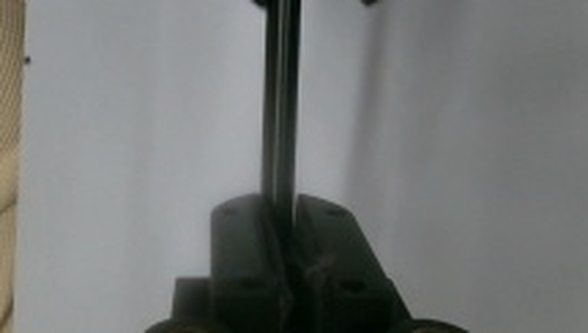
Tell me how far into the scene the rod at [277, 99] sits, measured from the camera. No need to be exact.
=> Roughly 9 cm
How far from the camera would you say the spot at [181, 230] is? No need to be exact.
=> Roughly 19 cm
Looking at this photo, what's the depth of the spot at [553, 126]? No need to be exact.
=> Roughly 19 cm
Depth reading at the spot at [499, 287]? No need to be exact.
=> Roughly 19 cm
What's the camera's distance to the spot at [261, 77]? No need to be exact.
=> Roughly 19 cm
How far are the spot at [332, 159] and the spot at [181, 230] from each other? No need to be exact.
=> Roughly 5 cm
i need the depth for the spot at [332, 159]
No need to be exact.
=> Roughly 19 cm
